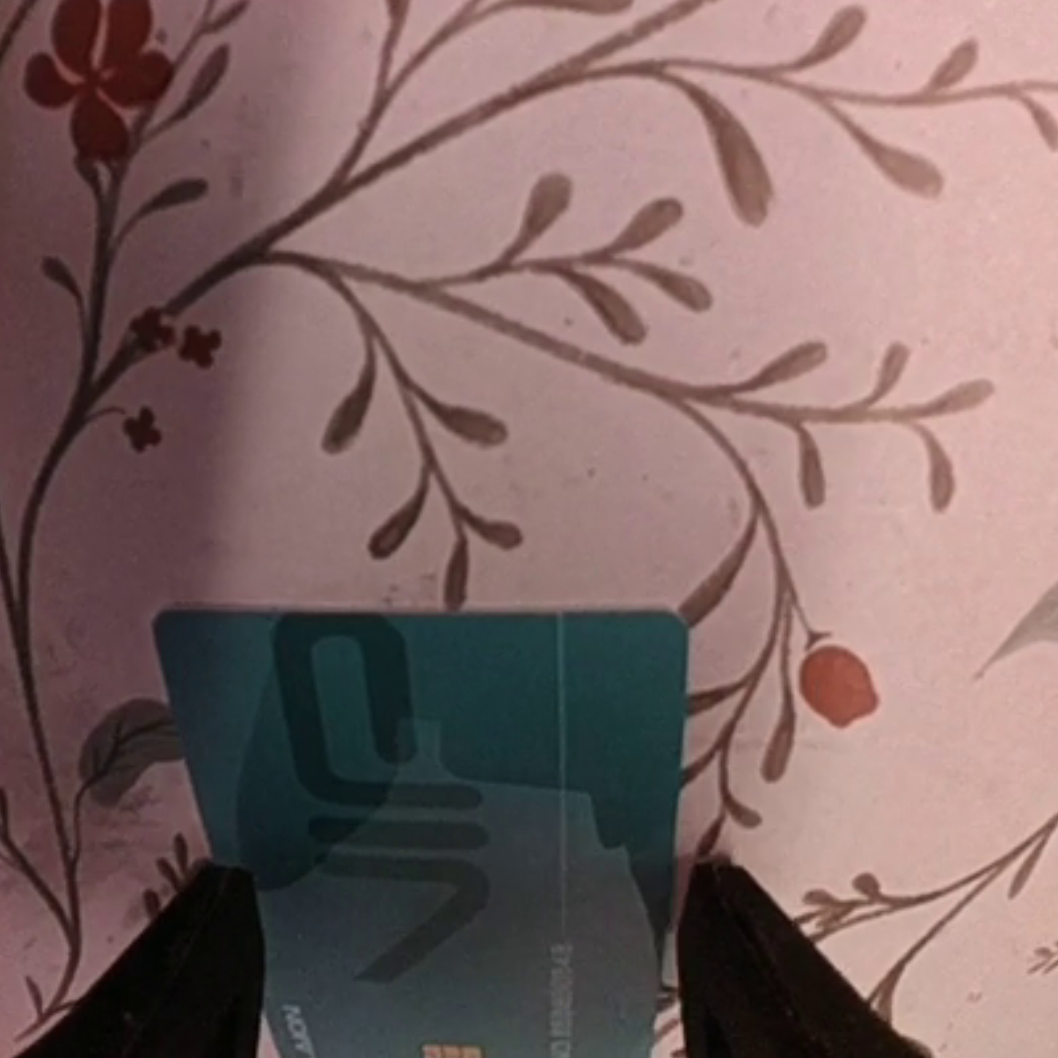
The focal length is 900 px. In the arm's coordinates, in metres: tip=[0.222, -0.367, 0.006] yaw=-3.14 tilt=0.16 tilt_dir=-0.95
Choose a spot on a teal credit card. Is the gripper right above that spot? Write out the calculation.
Teal credit card: pixel (439, 792)
Where the gripper would land: (474, 896)
Offset right in the image ≈ -0.004 m
Offset up in the image ≈ 0.016 m
Image right, in the arm's axes = (cos(yaw), sin(yaw)) = (cos(-3.14), sin(-3.14)) = (-1.000, -0.002)
Image up, in the arm's axes = (-sin(yaw), cos(yaw)) = (0.002, -1.000)
Move = offset right × image right + offset up × image up = -0.004 × (-1.000, -0.002) + 0.016 × (0.002, -1.000) = (0.004, -0.016) m
New position = tip + move = (0.222, -0.367) + (0.004, -0.016) = (0.226, -0.383) m
Length of the move = √(0.004² + (-0.016)²) = 0.016 m
Lined up (within 0.02 m)? 0.016 < 0.02, so yes
